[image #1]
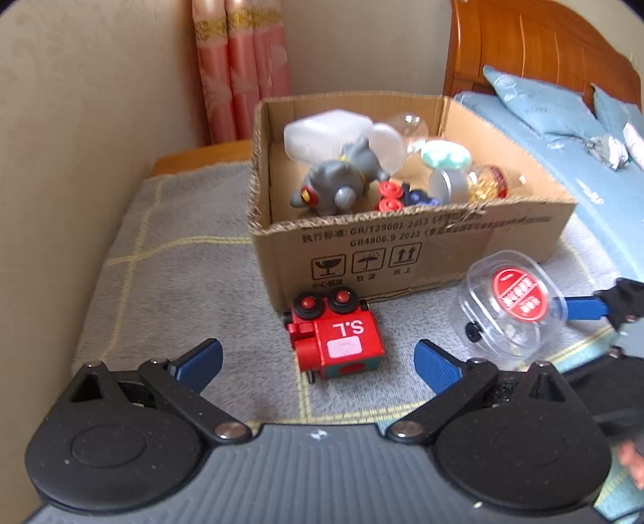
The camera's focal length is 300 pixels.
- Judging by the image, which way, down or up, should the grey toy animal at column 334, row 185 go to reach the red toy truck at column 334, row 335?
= down
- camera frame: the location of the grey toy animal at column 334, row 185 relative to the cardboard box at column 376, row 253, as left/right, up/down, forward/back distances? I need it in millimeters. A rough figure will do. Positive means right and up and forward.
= [-23, 51, 34]
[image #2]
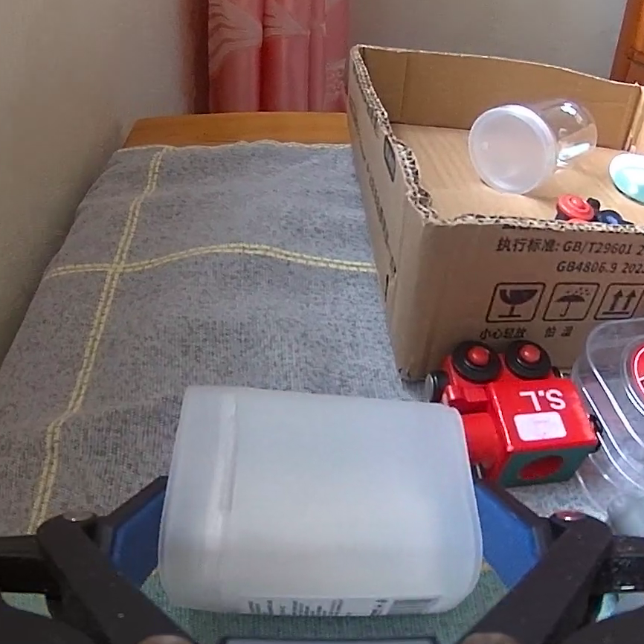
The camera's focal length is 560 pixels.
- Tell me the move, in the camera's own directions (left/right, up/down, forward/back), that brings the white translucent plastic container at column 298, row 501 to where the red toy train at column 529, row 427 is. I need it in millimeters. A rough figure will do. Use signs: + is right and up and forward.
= [74, 9, 52]
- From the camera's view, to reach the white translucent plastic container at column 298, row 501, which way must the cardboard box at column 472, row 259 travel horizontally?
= left
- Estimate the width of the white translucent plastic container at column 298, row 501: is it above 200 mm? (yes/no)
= no
